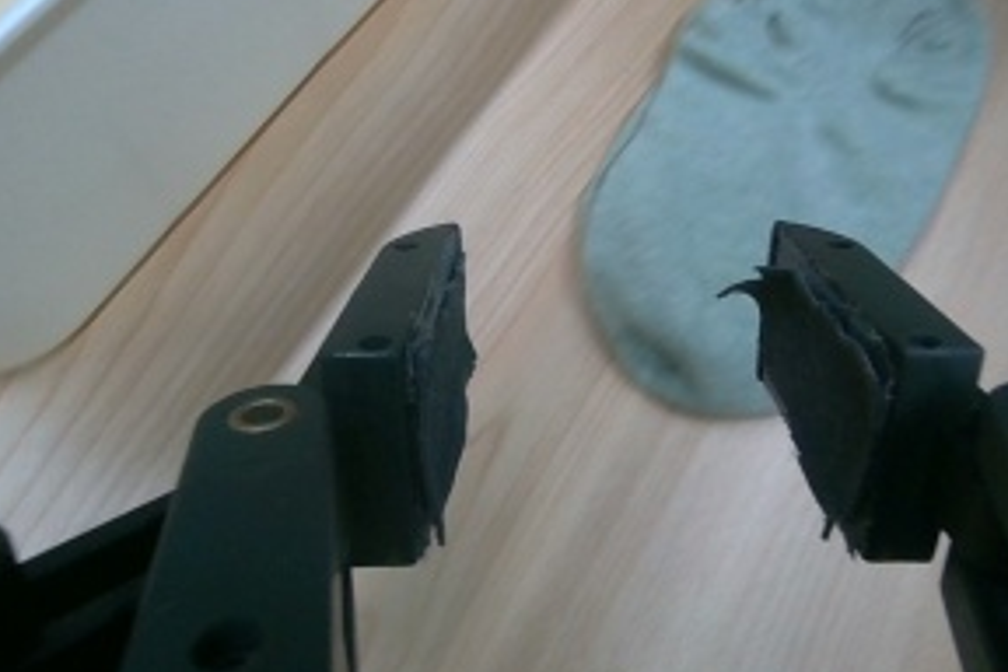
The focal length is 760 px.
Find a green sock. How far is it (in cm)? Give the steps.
Location: (792, 145)
Endpoints: (648, 99), (910, 247)
Apparent size = √((910 − 648)² + (247 − 99)²) = 301 px
Real size ≈ 8.0 cm
Distance from the camera = focal length × real size ÷ apparent size = 760 × 8.0 ÷ 301 = 20.2 cm
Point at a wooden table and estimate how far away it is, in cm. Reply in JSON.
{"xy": [663, 582], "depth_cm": 16.7}
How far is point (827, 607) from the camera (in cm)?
17.0
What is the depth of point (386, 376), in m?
0.075
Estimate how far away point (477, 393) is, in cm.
17.7
